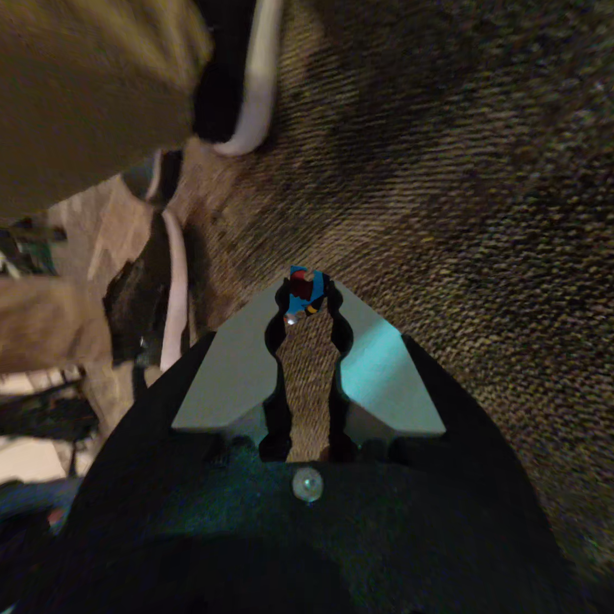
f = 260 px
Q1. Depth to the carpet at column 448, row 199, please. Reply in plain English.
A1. Depth: 23.9 cm.

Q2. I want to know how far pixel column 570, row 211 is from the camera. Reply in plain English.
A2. About 19.5 cm.

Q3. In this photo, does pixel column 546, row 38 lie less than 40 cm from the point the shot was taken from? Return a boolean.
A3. true

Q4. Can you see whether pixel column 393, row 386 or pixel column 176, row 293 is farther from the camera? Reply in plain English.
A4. It's pixel column 176, row 293.

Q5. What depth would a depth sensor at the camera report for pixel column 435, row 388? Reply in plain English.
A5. It's about 7.4 cm away.

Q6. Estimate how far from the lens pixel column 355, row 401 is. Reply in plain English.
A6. About 7.0 cm.

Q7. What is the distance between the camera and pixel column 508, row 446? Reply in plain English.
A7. Around 6.0 cm.

